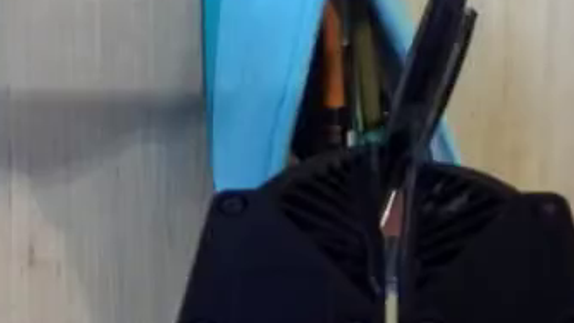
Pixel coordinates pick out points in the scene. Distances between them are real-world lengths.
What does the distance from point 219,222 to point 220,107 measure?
15.3cm

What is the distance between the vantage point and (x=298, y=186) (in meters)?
0.170

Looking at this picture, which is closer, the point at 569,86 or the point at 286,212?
the point at 286,212

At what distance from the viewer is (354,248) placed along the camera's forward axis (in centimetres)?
15.3

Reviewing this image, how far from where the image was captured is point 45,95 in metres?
0.312

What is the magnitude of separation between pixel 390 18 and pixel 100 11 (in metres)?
0.143

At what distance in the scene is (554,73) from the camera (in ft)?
1.328

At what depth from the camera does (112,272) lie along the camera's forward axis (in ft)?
1.090

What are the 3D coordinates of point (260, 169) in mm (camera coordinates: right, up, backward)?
(-10, -3, -256)

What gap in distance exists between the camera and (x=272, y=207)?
16.4cm

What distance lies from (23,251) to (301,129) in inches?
5.50

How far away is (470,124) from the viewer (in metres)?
0.388

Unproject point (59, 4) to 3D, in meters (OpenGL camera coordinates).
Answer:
(-0.105, 0.074, -0.308)

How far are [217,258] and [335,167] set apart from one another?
0.043m

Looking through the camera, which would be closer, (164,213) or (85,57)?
(85,57)

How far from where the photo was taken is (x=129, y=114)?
324 mm

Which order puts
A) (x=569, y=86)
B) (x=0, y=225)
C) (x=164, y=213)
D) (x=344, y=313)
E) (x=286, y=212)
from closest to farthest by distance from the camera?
1. (x=344, y=313)
2. (x=286, y=212)
3. (x=0, y=225)
4. (x=164, y=213)
5. (x=569, y=86)
